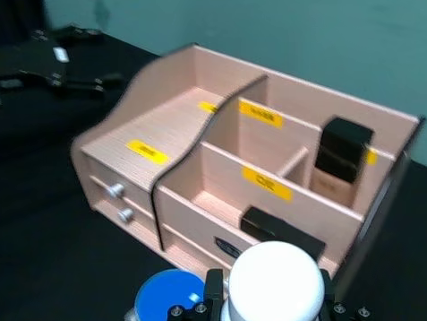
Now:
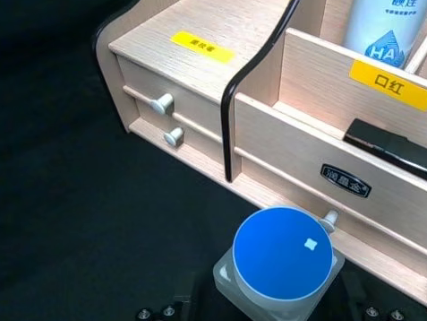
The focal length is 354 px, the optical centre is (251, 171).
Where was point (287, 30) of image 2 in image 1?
[202, 143]
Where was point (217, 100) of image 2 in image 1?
[148, 190]
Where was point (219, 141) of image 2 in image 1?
[153, 219]
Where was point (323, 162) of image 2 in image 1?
[216, 237]
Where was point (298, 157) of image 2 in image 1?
[201, 232]
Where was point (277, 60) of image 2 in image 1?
[197, 163]
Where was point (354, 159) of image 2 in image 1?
[231, 234]
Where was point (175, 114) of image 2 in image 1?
[124, 198]
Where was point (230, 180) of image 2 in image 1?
[163, 249]
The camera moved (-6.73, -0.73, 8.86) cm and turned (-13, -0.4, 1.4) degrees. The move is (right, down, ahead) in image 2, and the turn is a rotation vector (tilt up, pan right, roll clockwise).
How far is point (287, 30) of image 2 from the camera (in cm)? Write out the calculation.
In image 1: (202, 143)
Lens distortion: small
Without the rotation = (202, 143) rotated by (13, 0.4, -1.4) degrees = (201, 61)
Disparity in x = 201 − 287 = -86 px
Pixels from centre = 201 − 251 = -50 px
Depth = (focal length × move right − pixels from centre × move ahead) ÷ disparity = (354 × (-6.73) − (-50) × 8.86) ÷ (-86) = (-2382.42 − (-443)) ÷ (-86) = -1939.42 ÷ (-86) = 22.6 cm
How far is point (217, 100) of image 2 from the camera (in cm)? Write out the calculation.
In image 1: (148, 190)
Lens distortion: small
Without the rotation = (148, 190) rotated by (13, 0.4, -1.4) degrees = (149, 112)
Disparity in x = 149 − 217 = -68 px
Pixels from centre = 149 − 251 = -102 px
Depth = (focal length × move right − pixels from centre × move ahead) ÷ disparity = (354 × (-6.73) − (-102) × 8.86) ÷ (-68) = (-2382.42 − (-903.72)) ÷ (-68) = -1478.7 ÷ (-68) = 21.7 cm
